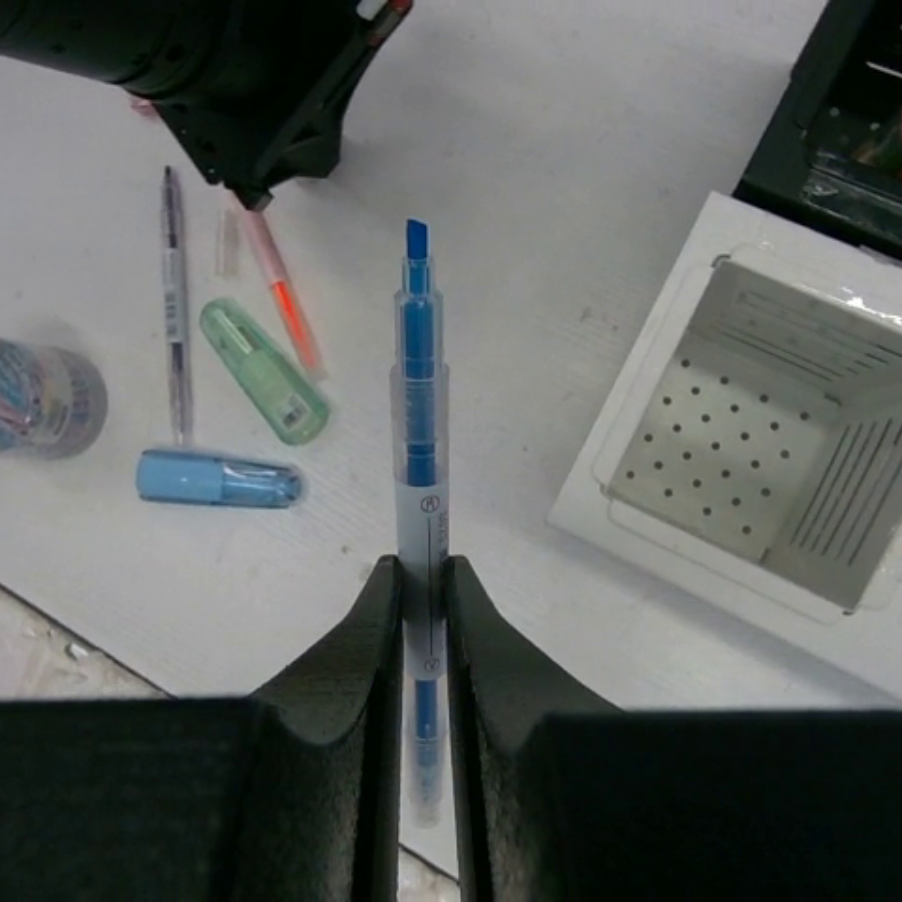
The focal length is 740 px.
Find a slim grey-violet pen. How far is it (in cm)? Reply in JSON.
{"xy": [171, 301], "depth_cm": 37.4}
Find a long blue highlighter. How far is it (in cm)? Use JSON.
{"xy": [416, 357], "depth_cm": 12.1}
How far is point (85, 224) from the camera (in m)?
0.391
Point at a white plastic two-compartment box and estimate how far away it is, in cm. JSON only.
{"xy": [795, 339], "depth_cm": 24.8}
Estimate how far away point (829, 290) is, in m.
0.201
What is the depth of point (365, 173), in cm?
36.1
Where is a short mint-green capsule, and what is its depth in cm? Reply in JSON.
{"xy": [265, 371], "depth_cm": 35.8}
